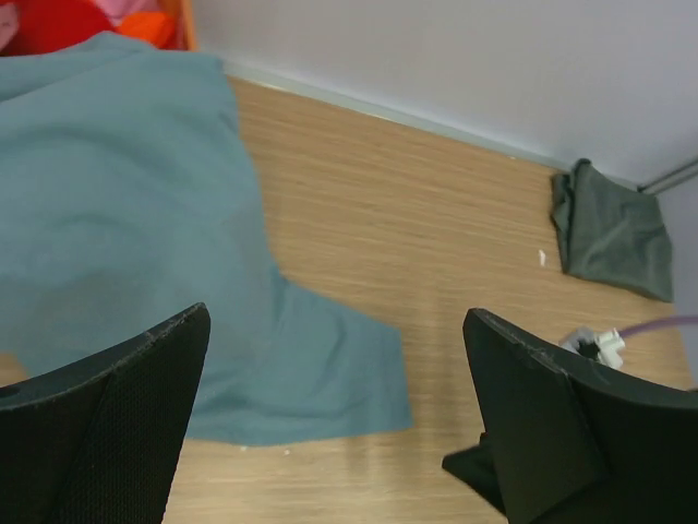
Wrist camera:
To line up with the cloth @ (132,217), the gripper must shift left.
